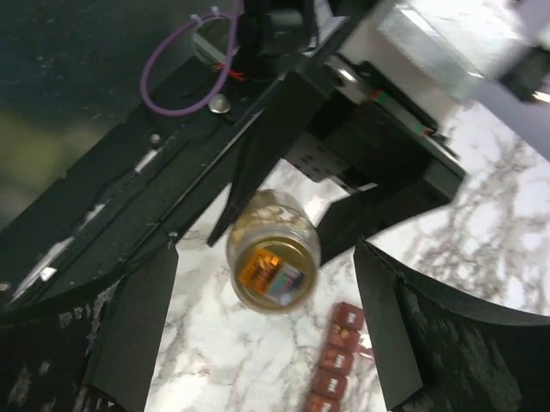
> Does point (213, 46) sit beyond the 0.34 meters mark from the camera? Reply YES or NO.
YES.
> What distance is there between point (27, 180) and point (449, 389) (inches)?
18.6
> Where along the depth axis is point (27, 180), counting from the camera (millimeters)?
400
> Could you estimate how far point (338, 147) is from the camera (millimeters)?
186
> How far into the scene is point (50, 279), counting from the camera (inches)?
15.1
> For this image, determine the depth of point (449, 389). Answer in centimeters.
6.9
